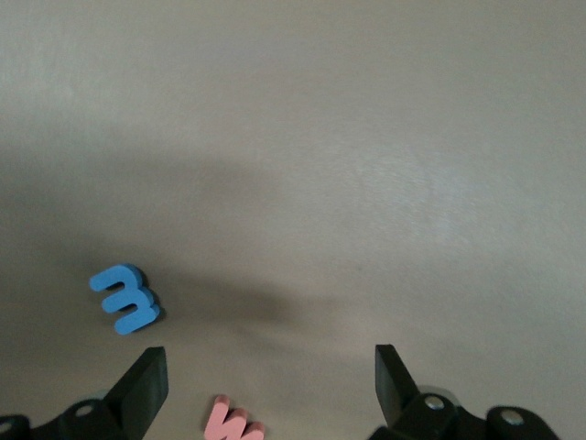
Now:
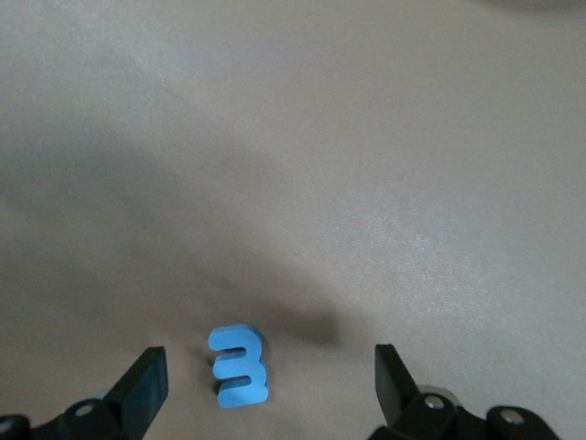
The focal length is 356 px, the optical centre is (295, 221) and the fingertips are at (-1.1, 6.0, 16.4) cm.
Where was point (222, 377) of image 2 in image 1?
[112, 310]
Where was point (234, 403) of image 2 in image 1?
[129, 328]
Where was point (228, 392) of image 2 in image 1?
[121, 321]
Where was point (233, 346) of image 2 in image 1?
[112, 283]
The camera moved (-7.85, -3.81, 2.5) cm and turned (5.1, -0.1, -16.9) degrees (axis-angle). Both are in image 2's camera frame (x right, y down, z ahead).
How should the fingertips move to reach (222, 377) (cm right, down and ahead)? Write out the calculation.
Same point in image 1: (112, 310)
Lens distortion: small
Corrected for the turn = (112, 310) rotated by (-5.1, 0.1, 16.9) degrees = (86, 285)
Parallax in x = 86 - 222 = -136 px
Pixels from centre = 86 - 295 = -209 px
Depth = (focal length * move right - pixels from centre * move ahead) / parallax = (356 * (-7.85) - (-209) * 2.5) / (-136) = (-2794.6 - (-522.5)) / (-136) = -2272.1 / (-136) = 16.7 cm
Right of the camera = (x - centre x) * depth / focal length = (222 - 295) * 16.7 / 356 = -3.4 cm
Down from the camera = (y - centre y) * depth / focal length = (377 - 221) * 16.7 / 356 = 7.3 cm
From the fingertips = (right, down, depth) - fingertips = (-3.4, 7.3, 16.7) - (-1.1, 6.0, 16.4) = (-2.3, 1.3, 0.3) cm
Would closing now pinch that exact spot? maybe
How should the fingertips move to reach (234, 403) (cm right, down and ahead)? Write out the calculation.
Same point in image 1: (129, 328)
Lens distortion: small
Corrected for the turn = (129, 328) rotated by (-5.1, 0.1, 16.9) degrees = (96, 308)
Parallax in x = 96 - 234 = -138 px
Pixels from centre = 96 - 295 = -199 px
Depth = (focal length * move right - pixels from centre * move ahead) / parallax = (356 * (-7.85) - (-199) * 2.5) / (-138) = (-2794.6 - (-497.5)) / (-138) = -2297.1 / (-138) = 16.6 cm
Right of the camera = (x - centre x) * depth / focal length = (234 - 295) * 16.6 / 356 = -2.8 cm
Down from the camera = (y - centre y) * depth / focal length = (403 - 221) * 16.6 / 356 = 8.5 cm
From the fingertips = (right, down, depth) - fingertips = (-2.8, 8.5, 16.6) - (-1.1, 6.0, 16.4) = (-1.7, 2.5, 0.2) cm
Would closing now pinch that exact spot? no
